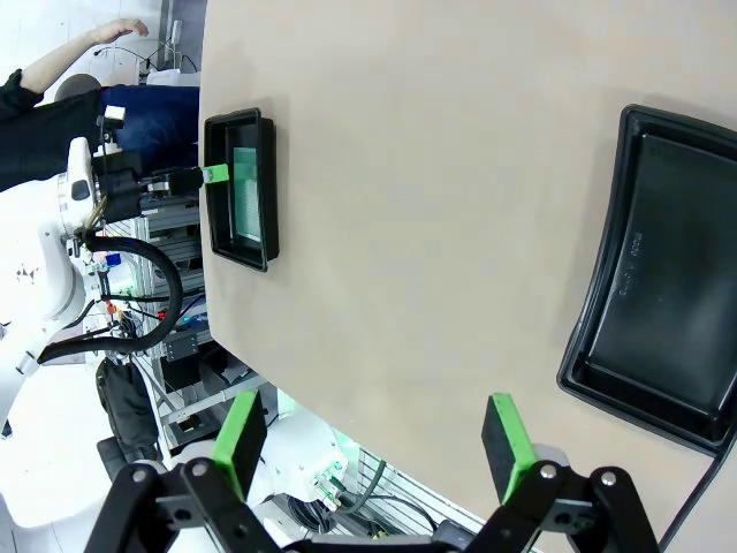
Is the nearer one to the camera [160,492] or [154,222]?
[160,492]

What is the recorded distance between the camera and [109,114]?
0.40m

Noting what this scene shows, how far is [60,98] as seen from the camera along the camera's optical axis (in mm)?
1204

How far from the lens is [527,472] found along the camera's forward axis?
0.306ft

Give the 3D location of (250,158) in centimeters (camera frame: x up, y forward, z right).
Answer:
(16.5, 49.4, -14.9)

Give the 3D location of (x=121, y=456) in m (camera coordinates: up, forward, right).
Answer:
(-1.152, 2.303, -1.683)

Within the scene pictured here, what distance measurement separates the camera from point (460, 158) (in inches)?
12.00

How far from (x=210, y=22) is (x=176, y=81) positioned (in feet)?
4.05

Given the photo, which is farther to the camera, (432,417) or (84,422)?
(84,422)

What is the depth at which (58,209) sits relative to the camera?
38.1 centimetres

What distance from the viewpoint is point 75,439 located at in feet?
7.23

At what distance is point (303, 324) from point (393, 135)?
9.94 inches

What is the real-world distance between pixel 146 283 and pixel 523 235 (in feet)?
5.02

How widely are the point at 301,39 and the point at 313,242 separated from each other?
22.7 cm

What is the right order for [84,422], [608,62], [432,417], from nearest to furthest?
1. [608,62]
2. [432,417]
3. [84,422]

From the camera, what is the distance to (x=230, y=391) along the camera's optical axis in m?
1.93

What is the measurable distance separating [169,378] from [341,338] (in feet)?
7.81

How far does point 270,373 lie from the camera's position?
58.1 centimetres

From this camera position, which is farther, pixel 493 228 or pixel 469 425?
pixel 469 425

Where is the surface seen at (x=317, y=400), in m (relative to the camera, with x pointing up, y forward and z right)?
(-0.143, 0.513, -0.065)

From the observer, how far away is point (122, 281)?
146.2 cm

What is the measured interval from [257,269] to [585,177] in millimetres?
377

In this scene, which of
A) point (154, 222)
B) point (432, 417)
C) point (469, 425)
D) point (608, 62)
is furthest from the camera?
point (154, 222)
